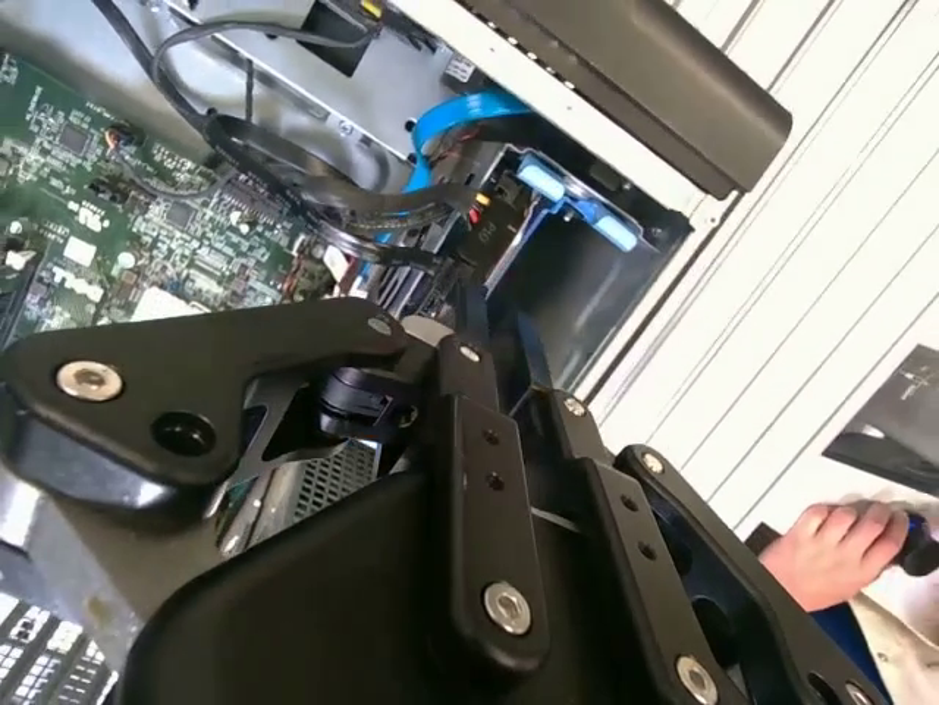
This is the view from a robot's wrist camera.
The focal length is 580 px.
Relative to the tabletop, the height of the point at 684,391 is 0 cm.
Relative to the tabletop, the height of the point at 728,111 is 16 cm.
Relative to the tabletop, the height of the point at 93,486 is 29 cm.
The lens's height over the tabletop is 35 cm.
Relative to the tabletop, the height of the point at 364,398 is 25 cm.
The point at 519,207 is 15 cm above the tabletop.
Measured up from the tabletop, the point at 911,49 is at 0 cm.
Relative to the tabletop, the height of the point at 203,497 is 29 cm.
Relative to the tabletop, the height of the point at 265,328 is 25 cm.
